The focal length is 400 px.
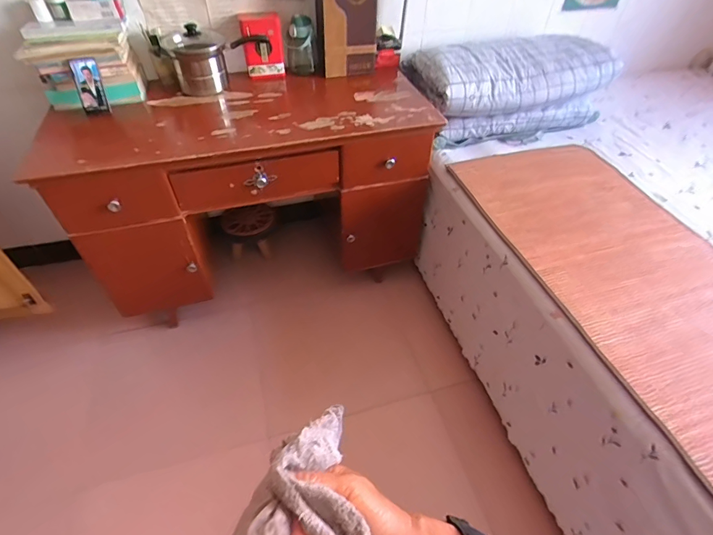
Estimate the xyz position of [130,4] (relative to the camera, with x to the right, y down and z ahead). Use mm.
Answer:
(-724, -843, 1280)

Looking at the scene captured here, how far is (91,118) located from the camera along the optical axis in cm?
127.5

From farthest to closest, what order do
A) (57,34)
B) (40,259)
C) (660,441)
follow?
(40,259)
(57,34)
(660,441)

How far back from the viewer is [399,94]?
1.53 metres

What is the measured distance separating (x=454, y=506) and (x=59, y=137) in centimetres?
176.4

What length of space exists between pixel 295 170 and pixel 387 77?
57.7 centimetres

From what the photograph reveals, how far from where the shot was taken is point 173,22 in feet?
4.40

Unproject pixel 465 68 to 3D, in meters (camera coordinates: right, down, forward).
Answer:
(0.379, -0.691, 1.388)

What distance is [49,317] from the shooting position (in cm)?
171.8

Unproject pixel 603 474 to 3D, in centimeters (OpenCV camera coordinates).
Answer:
(56.4, 47.1, 90.9)

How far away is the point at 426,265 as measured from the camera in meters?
1.69

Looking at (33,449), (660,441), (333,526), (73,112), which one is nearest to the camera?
(333,526)

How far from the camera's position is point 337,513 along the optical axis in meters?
0.30

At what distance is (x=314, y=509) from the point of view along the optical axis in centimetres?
29.9

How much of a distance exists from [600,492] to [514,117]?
1177mm

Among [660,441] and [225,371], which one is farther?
[225,371]

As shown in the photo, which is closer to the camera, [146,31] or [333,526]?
[333,526]

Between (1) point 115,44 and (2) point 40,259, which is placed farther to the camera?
(2) point 40,259

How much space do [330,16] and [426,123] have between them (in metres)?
0.49

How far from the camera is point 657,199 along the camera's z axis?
4.112 feet

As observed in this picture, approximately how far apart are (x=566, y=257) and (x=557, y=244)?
0.160ft

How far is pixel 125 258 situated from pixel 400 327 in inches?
40.70

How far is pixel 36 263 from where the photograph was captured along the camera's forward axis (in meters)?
1.73
